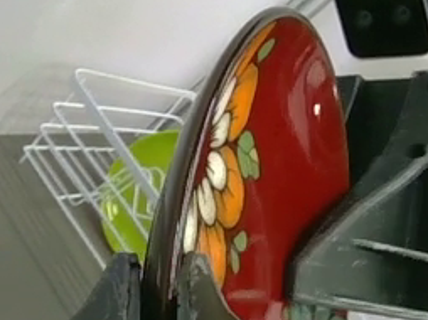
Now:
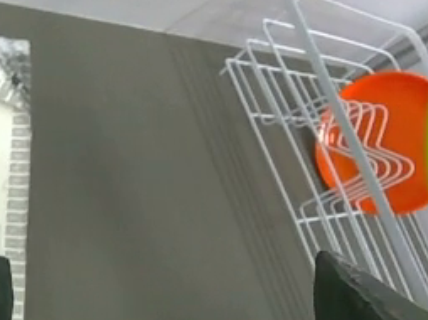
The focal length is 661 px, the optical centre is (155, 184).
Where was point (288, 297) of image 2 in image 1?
out of view
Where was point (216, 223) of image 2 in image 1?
out of view
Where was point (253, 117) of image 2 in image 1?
[61, 199]
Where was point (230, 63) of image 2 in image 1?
[28, 150]
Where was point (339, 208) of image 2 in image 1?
hidden
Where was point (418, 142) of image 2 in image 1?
hidden
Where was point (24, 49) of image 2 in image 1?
out of view
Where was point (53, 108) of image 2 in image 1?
out of view
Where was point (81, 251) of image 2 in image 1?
out of view
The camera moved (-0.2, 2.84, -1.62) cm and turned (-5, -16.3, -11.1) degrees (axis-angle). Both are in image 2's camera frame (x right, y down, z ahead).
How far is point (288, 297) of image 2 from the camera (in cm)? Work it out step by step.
Same point in image 1: out of view, so can't triangulate
Depth by eye ≈ 57.7 cm
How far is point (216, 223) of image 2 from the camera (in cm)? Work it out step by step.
Same point in image 1: out of view, so can't triangulate
Depth by eye ≈ 55.1 cm
